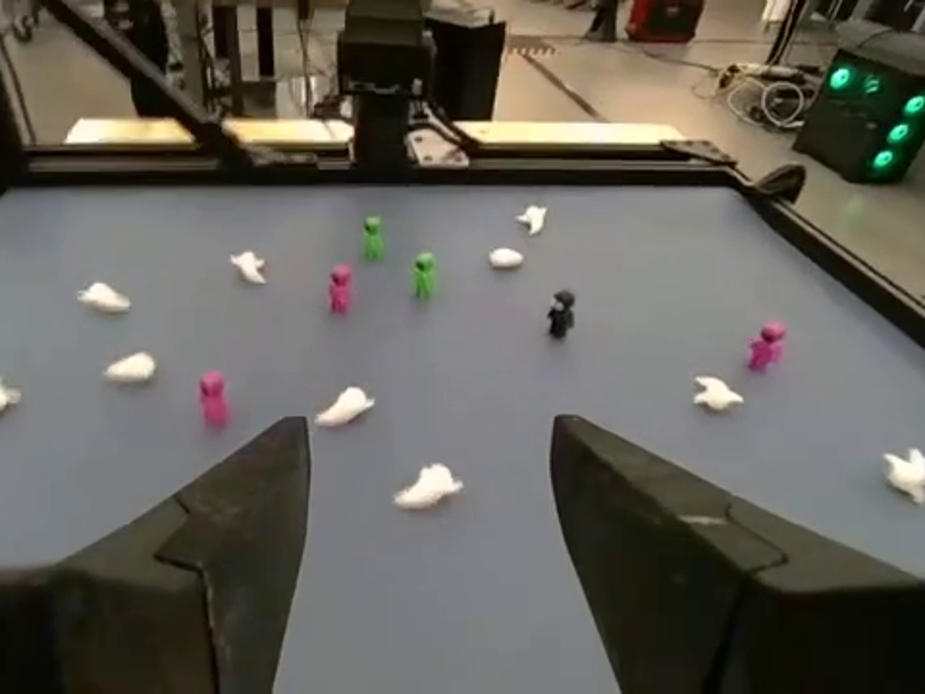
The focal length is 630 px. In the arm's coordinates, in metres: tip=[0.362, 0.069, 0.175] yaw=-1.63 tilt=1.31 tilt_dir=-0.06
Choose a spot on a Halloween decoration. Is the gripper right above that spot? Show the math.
Halloween decoration: at (428, 488)
Where the gripper would land: below the picture
Error right in the picture ≈ 0.020 m
Error up in the picture ≈ 0.139 m
Picture right, in the arm's axes = (cos(yaw), sin(yaw)) = (cos(-1.63), sin(-1.63)) = (-0.059, -0.998)
Picture up, in the arm's axes = (-sin(yaw), cos(yaw)) = (0.998, -0.059)
Move = error right * picture right + error up * picture up = 0.020 * (-0.059, -0.998) + 0.139 * (0.998, -0.059) = (0.138, -0.028) m
Goal = tip + move = (0.362, 0.069) + (0.138, -0.028) = (0.500, 0.041) m
Length of the move = sqrt(0.138^2 + (-0.028)^2) = 0.141 m
Lined up (within 0.02 m)? 0.141 >= 0.02, so no
